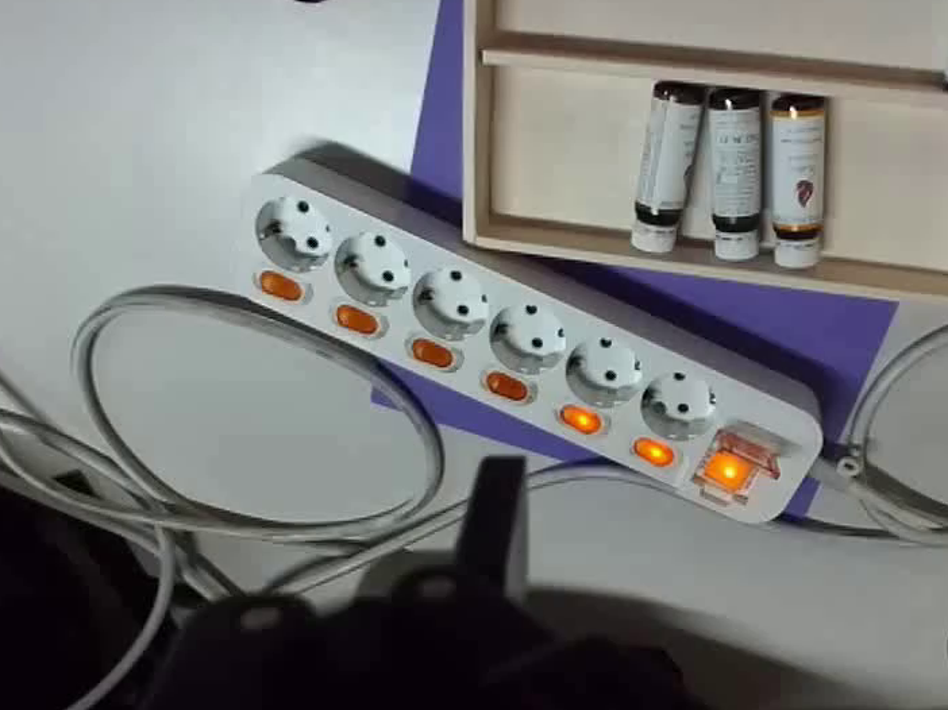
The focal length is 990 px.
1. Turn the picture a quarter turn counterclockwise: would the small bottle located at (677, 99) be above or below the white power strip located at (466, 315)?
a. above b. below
a.
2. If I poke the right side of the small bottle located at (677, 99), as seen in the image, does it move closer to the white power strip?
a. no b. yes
b.
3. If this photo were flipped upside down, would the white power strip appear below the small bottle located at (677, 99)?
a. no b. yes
a.
